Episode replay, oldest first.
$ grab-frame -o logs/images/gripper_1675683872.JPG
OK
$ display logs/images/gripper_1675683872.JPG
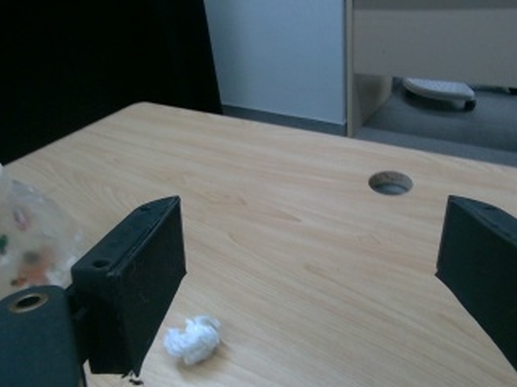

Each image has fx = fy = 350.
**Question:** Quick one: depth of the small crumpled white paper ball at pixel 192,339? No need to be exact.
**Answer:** 248 millimeters

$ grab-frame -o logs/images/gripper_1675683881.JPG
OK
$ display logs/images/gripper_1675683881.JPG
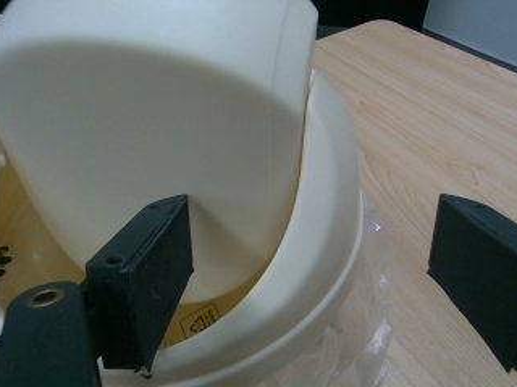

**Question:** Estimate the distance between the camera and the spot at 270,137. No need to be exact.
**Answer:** 87 millimeters

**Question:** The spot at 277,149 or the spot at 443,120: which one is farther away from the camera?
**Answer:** the spot at 443,120

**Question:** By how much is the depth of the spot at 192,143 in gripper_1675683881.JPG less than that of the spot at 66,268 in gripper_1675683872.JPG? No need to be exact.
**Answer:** 197 millimeters

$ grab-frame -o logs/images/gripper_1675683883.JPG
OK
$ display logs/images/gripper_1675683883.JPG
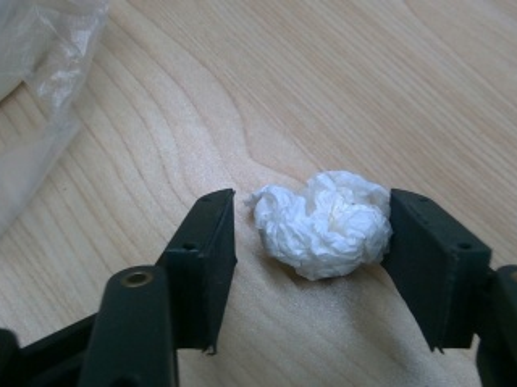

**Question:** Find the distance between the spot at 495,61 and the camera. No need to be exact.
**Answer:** 143 millimeters

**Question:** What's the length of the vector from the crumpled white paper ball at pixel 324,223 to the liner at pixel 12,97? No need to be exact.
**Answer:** 130 millimeters

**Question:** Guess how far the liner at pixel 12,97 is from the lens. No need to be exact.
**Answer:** 139 millimeters

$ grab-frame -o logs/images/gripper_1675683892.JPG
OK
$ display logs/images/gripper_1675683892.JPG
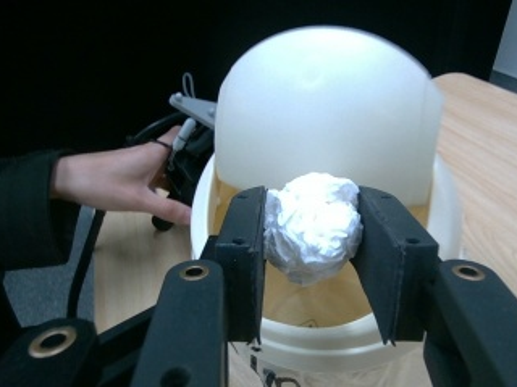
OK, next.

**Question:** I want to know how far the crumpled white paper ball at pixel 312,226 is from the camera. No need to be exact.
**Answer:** 88 millimeters

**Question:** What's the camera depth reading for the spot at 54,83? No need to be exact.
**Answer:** 1010 millimeters

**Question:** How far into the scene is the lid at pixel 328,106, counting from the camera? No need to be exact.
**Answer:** 122 millimeters

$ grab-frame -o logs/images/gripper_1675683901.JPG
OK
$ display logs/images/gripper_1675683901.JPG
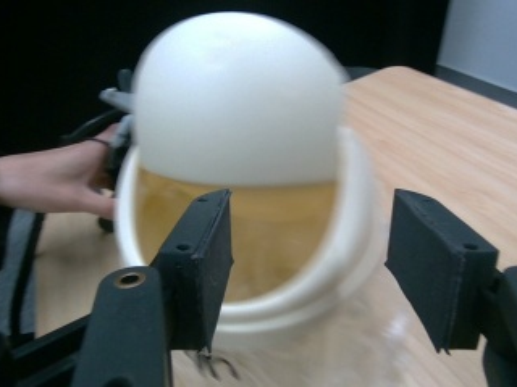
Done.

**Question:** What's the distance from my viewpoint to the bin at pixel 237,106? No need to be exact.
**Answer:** 130 millimeters

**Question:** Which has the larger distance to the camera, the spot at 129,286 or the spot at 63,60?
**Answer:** the spot at 63,60

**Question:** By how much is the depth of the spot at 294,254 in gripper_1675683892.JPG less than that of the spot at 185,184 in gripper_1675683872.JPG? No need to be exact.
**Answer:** 371 millimeters

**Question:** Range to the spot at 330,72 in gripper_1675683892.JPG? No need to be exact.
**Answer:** 121 millimeters

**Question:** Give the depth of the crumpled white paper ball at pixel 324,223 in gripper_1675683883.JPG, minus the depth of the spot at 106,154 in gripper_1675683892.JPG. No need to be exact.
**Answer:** -232 millimeters

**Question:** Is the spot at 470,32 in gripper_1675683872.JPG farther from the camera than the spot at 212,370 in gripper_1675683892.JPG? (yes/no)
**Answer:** yes

